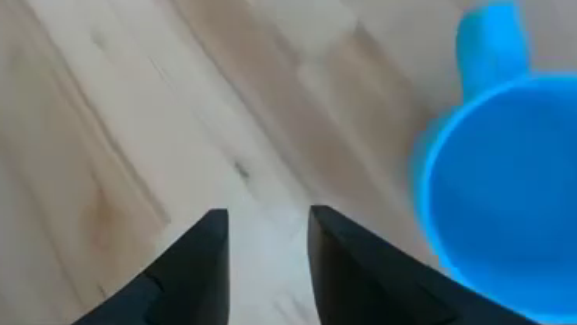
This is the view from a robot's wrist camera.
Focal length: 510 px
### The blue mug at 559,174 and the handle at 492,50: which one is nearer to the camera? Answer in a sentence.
Measured from the camera, the closer of the blue mug at 559,174 and the handle at 492,50 is the handle.

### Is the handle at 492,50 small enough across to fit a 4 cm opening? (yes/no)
Yes.

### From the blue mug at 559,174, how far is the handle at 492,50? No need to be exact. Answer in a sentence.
The distance of the blue mug at 559,174 from the handle at 492,50 is about 10 cm.

